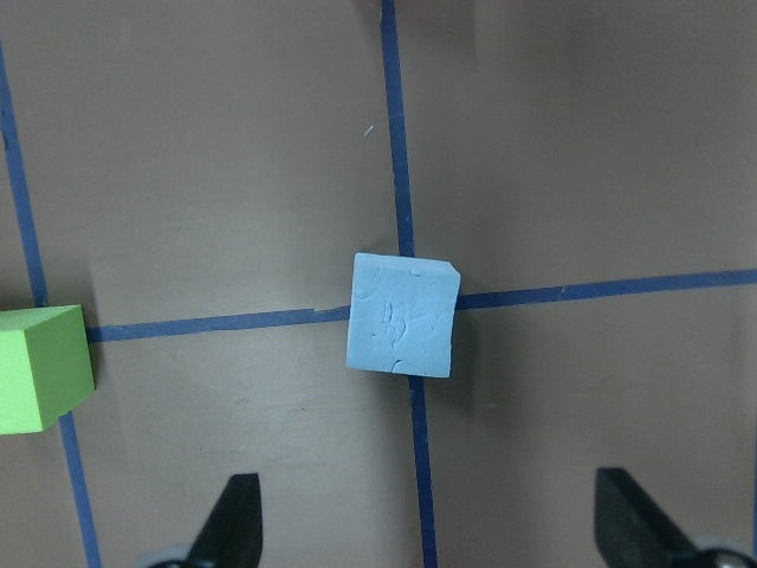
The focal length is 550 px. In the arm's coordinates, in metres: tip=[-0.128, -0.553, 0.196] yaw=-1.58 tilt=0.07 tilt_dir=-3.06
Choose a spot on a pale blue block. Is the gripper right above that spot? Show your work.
Pale blue block: at (403, 296)
Where the gripper would land: (401, 339)
Offset right in the image ≈ 0.001 m
Offset up in the image ≈ 0.025 m
Image right, in the arm's axes = (cos(yaw), sin(yaw)) = (cos(-1.58), sin(-1.58)) = (-0.009, -1.000)
Image up, in the arm's axes = (-sin(yaw), cos(yaw)) = (1.000, -0.009)
Move = offset right × image right + offset up × image up = 0.001 × (-0.009, -1.000) + 0.025 × (1.000, -0.009) = (0.025, -0.001) m
Goal = tip + move = (-0.128, -0.553) + (0.025, -0.001) = (-0.103, -0.554) m
Length of the move = √(0.025² + (-0.001)²) = 0.025 m
Lined up (within 0.02 m)? 0.025 ≥ 0.02, so no
